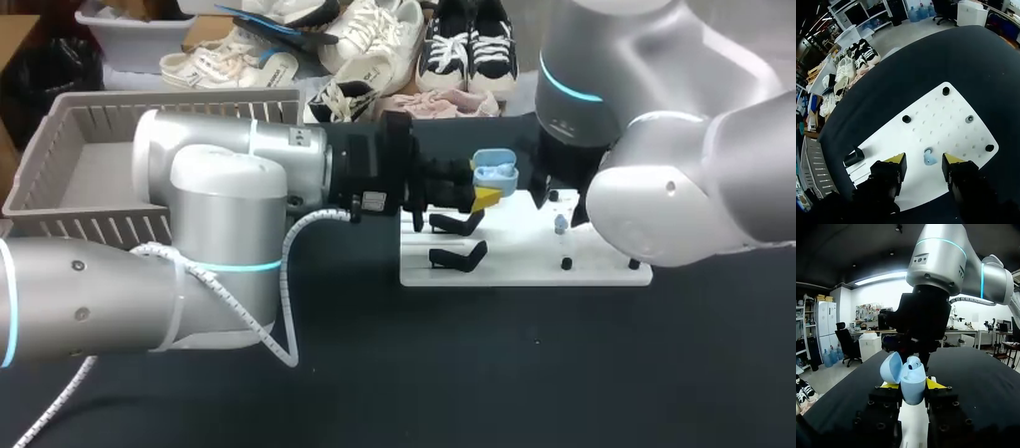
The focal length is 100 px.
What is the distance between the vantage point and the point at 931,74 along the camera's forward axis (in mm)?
188

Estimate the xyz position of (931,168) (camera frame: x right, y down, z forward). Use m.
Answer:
(0.033, 0.087, 0.131)

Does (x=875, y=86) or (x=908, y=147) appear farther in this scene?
(x=875, y=86)

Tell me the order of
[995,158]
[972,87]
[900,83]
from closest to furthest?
[995,158], [972,87], [900,83]

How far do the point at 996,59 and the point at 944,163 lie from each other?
0.285 meters

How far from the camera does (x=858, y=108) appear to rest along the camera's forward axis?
22.0cm

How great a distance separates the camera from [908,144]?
0.152 m

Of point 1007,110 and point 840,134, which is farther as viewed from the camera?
point 840,134

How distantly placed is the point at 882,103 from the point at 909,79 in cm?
7.3

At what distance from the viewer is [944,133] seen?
5.53 inches

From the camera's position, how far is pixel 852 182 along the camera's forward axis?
0.551 ft

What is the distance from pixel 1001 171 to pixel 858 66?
2.817 feet

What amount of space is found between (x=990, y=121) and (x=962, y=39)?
0.253 m

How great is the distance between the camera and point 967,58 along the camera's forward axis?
17.7cm

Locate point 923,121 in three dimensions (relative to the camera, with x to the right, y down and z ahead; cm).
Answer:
(2.5, 1.5, 15.6)

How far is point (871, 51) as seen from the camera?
0.592 metres

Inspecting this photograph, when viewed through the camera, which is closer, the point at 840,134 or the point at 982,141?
the point at 982,141

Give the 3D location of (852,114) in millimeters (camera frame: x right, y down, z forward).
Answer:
(-142, 6, 221)

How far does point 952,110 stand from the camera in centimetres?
14.7

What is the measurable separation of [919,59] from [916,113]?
0.139m

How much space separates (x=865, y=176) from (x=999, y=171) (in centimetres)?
26.4

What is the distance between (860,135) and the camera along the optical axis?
0.196 m

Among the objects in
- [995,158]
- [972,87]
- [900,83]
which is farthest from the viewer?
[900,83]
